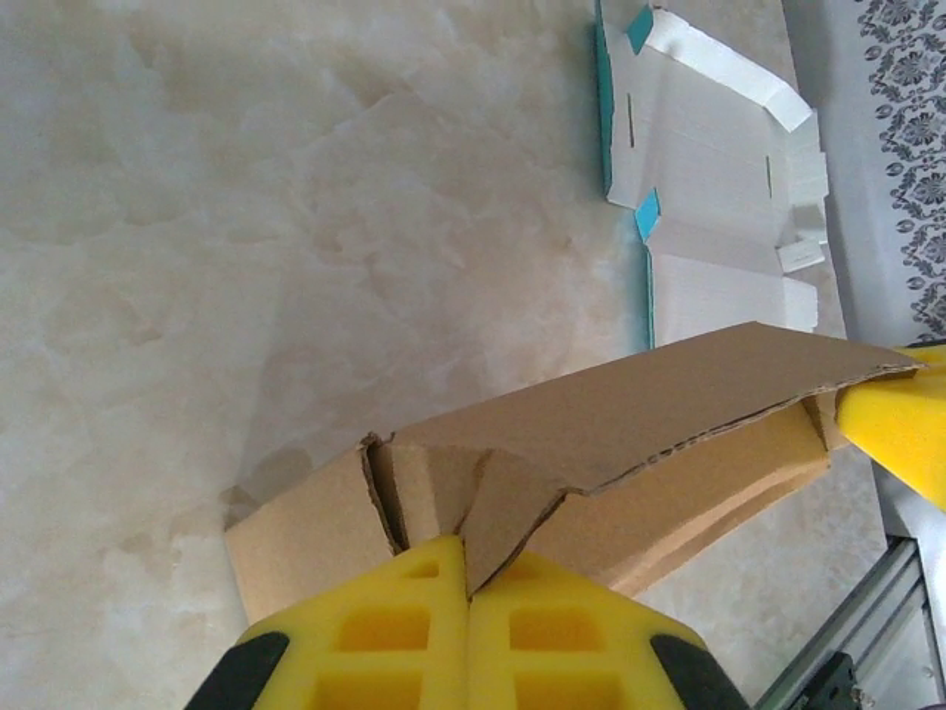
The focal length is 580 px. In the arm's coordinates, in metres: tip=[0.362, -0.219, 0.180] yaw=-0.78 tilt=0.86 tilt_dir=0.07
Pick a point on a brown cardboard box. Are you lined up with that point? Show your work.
Brown cardboard box: at (615, 466)
Where the gripper would land if lowered vertically: (204, 497)
Offset right in the picture ≈ 0.009 m
Offset up in the picture ≈ 0.018 m
Picture right, in the arm's axes = (cos(yaw), sin(yaw)) = (cos(-0.78), sin(-0.78)) = (0.711, -0.703)
Picture up, in the arm's axes = (-sin(yaw), cos(yaw)) = (0.703, 0.711)
Move = offset right × picture right + offset up × picture up = 0.009 × (0.711, -0.703) + 0.018 × (0.703, 0.711) = (0.019, 0.006) m
New position = tip + move = (0.362, -0.219) + (0.019, 0.006) = (0.381, -0.213) m
Distance to move = √(0.019² + 0.006²) = 0.01992 m
Lined up (within 0.02 m)? 0.01992 < 0.02, so yes
